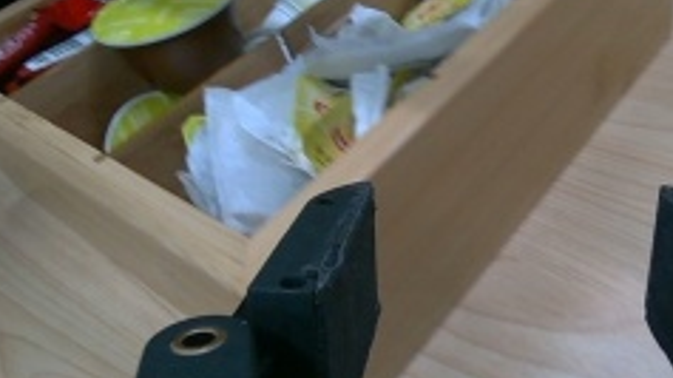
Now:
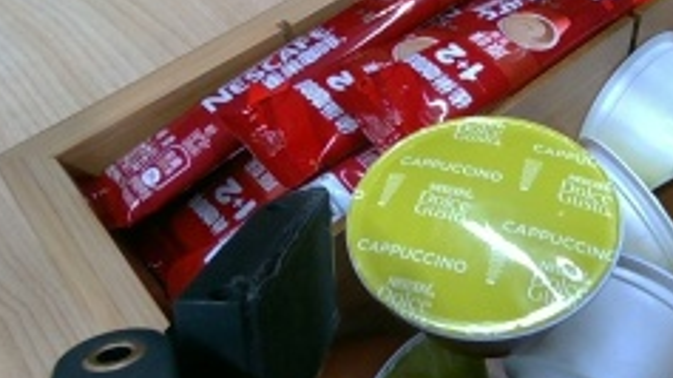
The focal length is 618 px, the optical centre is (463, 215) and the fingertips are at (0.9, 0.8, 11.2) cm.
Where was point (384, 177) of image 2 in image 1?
[114, 3]
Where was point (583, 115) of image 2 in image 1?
out of view
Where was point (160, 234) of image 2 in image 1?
[9, 79]
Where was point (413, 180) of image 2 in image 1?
[129, 0]
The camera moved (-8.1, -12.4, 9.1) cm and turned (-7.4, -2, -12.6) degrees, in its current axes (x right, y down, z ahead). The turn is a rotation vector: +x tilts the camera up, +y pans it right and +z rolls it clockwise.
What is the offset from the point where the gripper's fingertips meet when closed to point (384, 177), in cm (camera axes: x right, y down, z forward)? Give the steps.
Match in image 1: (114, 3)
Lens distortion: small
Corrected for the turn = (114, 3) rotated by (7.4, 2, 12.6) degrees = (187, -159)
Parallax in y = -159 - 177 = -336 px
Pixels from centre = -159 - 215 = -374 px
Depth = (focal length × move down - pixels from centre × move ahead) / parallax = (618 × (-12.4) - (-374) × 9.1) / (-336) = (-7663.2 - (-3403.4)) / (-336) = -4259.8 / (-336) = 12.7 cm
Right of the camera = (x - centre x) × depth / focal length = (384 - 463) × 12.7 / 618 = -1.6 cm
Down from the camera = (y - centre y) × depth / focal length = (177 - 215) × 12.7 / 618 = -0.8 cm
From the fingertips = (right, down, depth) - fingertips = (-1.6, -0.8, 12.7) - (0.9, 0.8, 11.2) = (-2.5, -1.6, 1.5) cm
Is that point where the fingertips would close? no
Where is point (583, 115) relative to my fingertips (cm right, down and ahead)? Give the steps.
Match in image 1: out of view, so can't triangulate
Depth by eye ≈ 17.5 cm
Right of the camera = (x - centre x) × depth / focal length = (583 - 463) × 17.5 / 618 = 3.4 cm
Down from the camera = (y - centre y) × depth / focal length = (115 - 215) × 17.5 / 618 = -2.8 cm
From the fingertips = (right, down, depth) - fingertips = (3.4, -2.8, 17.5) - (0.9, 0.8, 11.2) = (2.5, -3.6, 6.3) cm
Is that point where the fingertips would close? no
